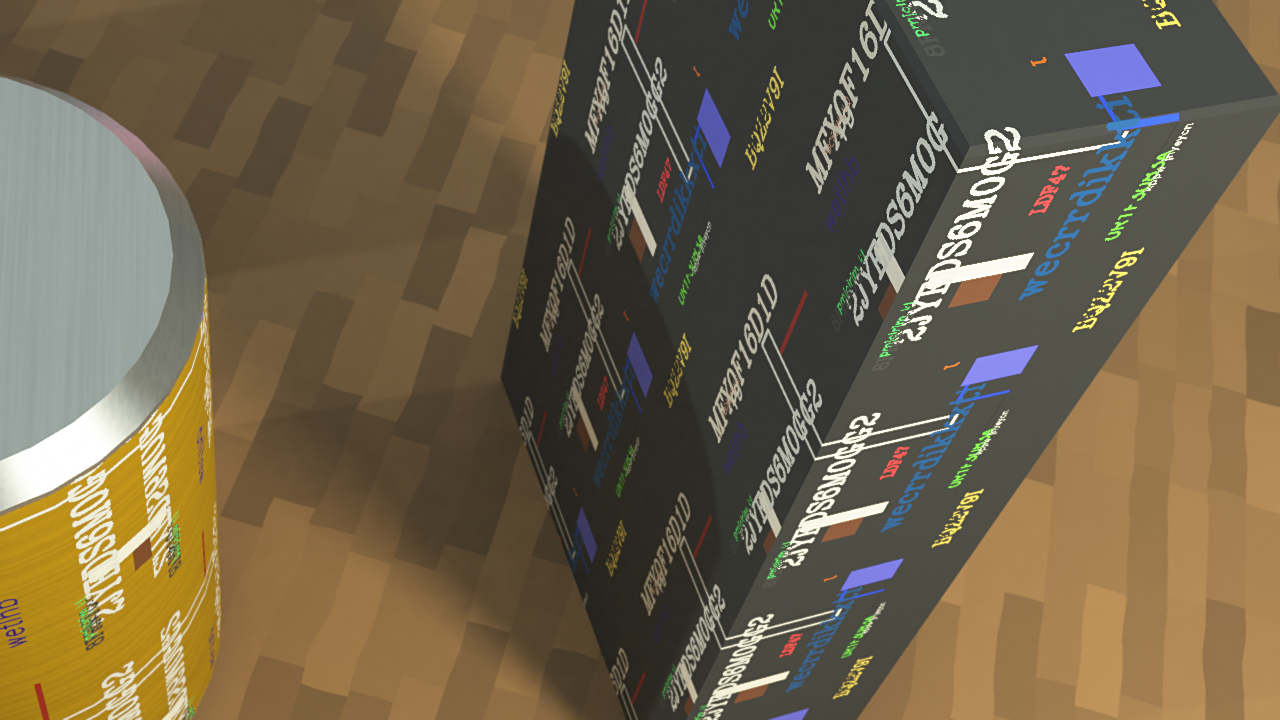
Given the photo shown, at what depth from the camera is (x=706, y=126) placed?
0.230 m

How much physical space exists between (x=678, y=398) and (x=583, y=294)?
0.133 ft

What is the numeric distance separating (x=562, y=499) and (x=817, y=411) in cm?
12.2

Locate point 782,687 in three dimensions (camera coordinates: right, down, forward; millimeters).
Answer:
(24, 55, 288)

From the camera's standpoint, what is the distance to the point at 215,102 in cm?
38.4

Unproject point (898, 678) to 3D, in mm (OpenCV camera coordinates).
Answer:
(50, 61, 332)

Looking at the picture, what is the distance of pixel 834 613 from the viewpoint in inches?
10.51

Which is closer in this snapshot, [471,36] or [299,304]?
[299,304]

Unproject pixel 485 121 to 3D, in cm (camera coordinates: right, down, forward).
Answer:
(-3.5, -5.5, 39.5)

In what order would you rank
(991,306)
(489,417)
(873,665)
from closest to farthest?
(991,306) → (873,665) → (489,417)

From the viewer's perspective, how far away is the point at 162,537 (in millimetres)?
241

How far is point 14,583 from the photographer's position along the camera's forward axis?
0.716 ft

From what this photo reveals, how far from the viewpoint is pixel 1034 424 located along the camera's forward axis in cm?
23.3

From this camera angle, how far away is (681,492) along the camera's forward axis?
0.873 feet

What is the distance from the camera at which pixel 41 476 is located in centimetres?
20.6

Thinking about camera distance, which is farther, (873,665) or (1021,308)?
(873,665)

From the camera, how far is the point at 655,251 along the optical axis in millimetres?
257

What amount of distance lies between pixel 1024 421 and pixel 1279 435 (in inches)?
7.00

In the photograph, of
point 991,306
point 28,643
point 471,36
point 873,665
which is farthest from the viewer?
point 471,36

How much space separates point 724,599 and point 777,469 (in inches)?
1.39

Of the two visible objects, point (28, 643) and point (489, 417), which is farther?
point (489, 417)

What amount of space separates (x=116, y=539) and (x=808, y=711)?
0.428 feet

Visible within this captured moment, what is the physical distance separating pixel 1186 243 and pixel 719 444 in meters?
0.073
